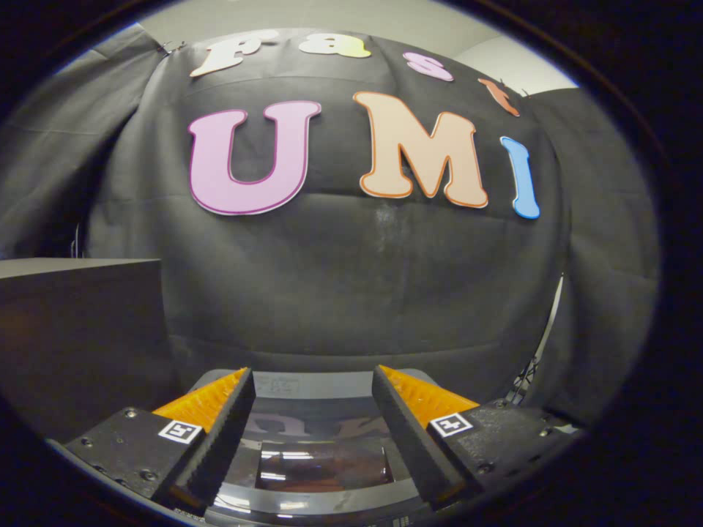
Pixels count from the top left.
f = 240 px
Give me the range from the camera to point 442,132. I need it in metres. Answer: Approximately 0.416 metres
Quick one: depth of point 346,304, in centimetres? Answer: Approximately 41.8 centimetres
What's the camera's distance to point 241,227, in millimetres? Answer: Approximately 374 millimetres
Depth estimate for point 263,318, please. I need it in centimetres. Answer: Approximately 39.2 centimetres
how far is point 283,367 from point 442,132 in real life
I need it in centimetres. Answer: Approximately 64.4 centimetres
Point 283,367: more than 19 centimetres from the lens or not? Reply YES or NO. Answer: YES
